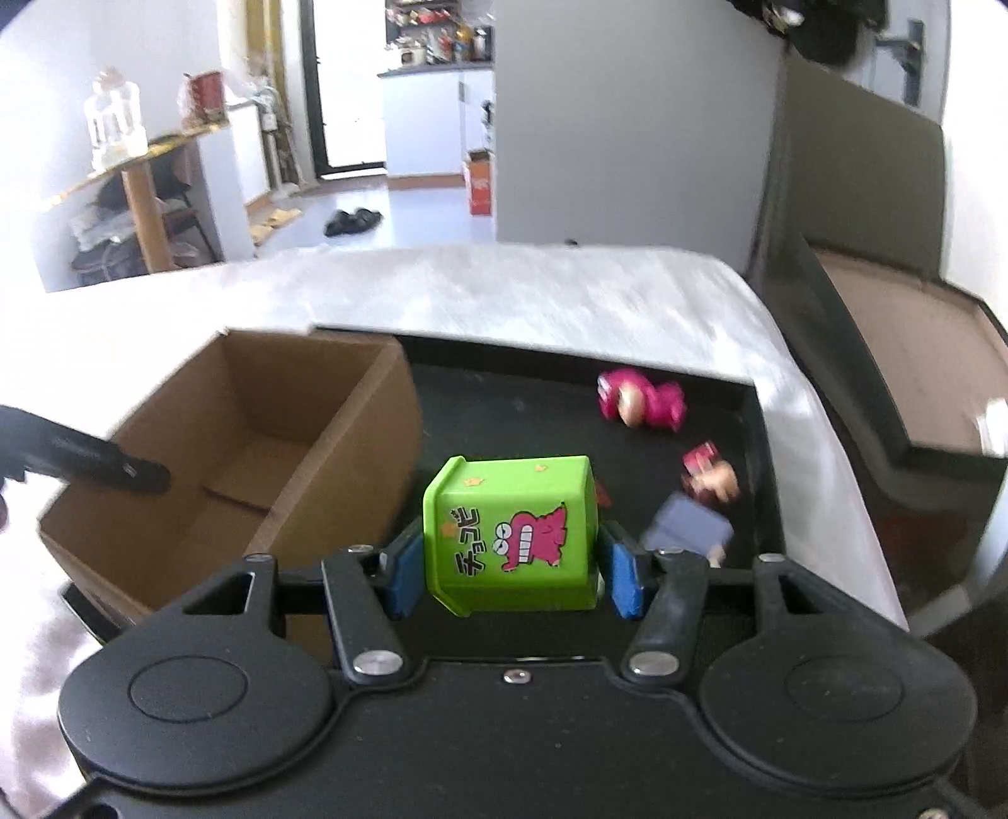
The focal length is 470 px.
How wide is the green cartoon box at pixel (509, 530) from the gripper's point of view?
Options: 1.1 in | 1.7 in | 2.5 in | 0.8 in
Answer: 1.7 in
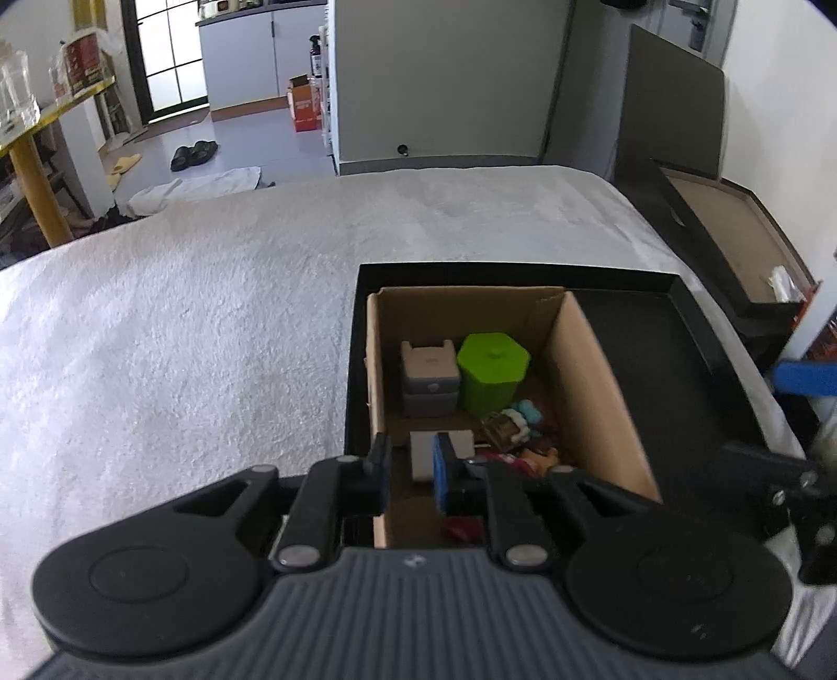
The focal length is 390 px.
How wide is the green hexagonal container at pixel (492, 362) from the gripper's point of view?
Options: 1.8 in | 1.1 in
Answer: 1.8 in
